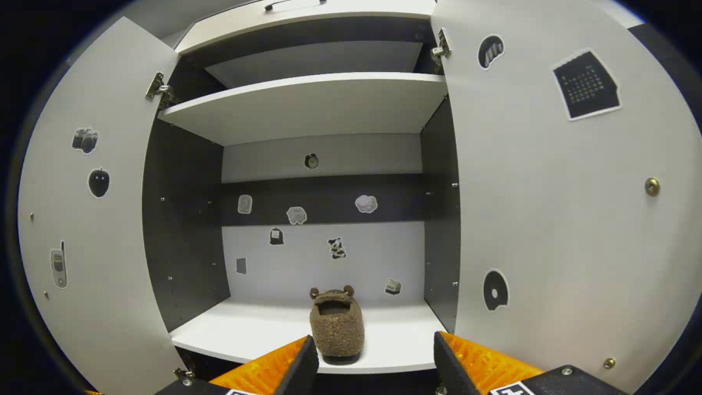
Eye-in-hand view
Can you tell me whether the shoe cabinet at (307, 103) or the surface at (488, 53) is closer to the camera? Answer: the surface at (488, 53)
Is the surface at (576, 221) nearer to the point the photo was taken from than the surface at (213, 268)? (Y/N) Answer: Y
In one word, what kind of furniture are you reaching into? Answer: Cabinet
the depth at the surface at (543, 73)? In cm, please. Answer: approximately 10.7 centimetres
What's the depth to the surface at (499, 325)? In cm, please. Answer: approximately 16.4 centimetres
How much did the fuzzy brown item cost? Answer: I can't tell its price from the photo.
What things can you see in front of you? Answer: An open cabinet, stickers, and a fuzzy brown slipper with ears.
